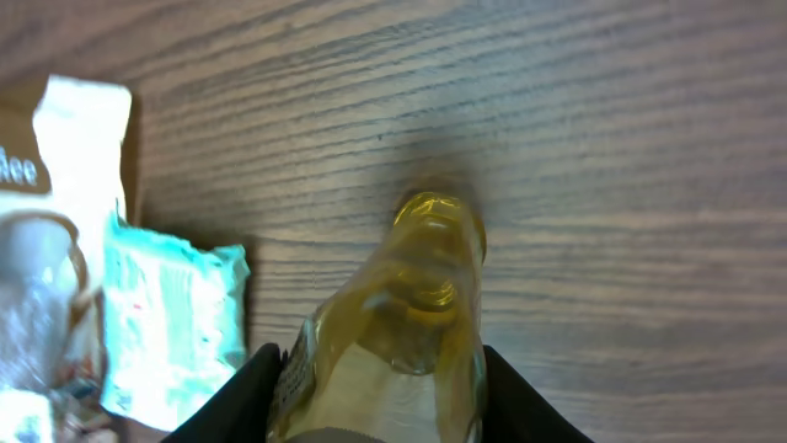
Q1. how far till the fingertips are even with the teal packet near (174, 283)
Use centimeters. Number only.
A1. 8.4

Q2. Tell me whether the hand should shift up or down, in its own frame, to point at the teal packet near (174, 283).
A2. down

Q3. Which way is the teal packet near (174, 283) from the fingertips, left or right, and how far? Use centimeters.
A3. left by 10.1

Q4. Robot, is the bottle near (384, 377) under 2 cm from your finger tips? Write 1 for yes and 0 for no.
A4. 0

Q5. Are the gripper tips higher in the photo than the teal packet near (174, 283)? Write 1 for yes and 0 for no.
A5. 0

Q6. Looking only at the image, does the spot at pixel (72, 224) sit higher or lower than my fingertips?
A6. higher

